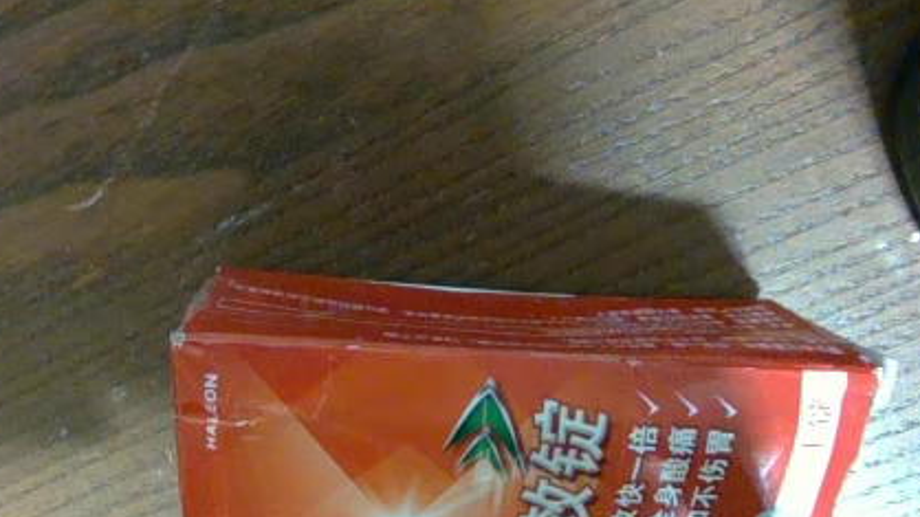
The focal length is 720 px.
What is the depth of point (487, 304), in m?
0.102
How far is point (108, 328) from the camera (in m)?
0.118
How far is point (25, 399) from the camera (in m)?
0.121
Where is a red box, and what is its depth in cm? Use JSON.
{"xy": [489, 467], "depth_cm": 8.5}
